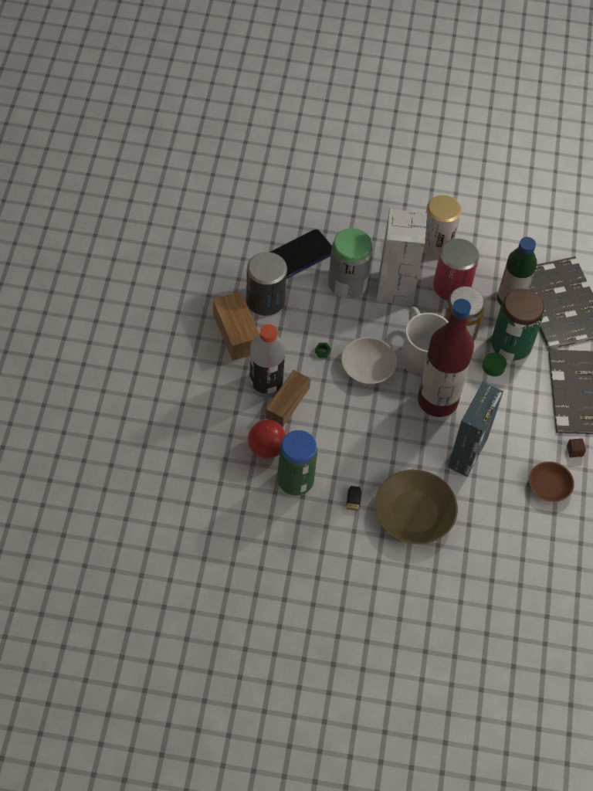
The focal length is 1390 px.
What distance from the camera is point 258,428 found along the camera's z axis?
2.450m

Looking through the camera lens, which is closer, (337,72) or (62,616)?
(62,616)

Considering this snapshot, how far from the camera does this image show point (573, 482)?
247.1 cm

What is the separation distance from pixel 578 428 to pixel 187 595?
77.6cm

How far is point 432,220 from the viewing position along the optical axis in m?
2.646

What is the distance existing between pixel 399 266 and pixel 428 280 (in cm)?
15.2

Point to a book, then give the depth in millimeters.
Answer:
(564, 302), 2681 millimeters

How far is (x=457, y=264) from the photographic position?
8.510 ft

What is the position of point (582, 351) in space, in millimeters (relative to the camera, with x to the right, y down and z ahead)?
(540, -82, 2627)

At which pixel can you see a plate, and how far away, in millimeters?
(416, 507), 2447 millimeters

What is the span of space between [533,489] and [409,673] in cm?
40.8

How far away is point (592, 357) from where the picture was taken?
8.601ft

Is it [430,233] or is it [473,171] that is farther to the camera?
[473,171]

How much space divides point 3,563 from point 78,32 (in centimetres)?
124.9

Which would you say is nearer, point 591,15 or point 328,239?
point 328,239

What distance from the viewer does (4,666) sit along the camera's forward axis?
7.440ft

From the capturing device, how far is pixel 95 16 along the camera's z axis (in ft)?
9.959

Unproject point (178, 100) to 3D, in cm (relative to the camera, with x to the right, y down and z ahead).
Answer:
(-24.7, -61.8, 292.0)

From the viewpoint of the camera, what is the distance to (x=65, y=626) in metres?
2.308
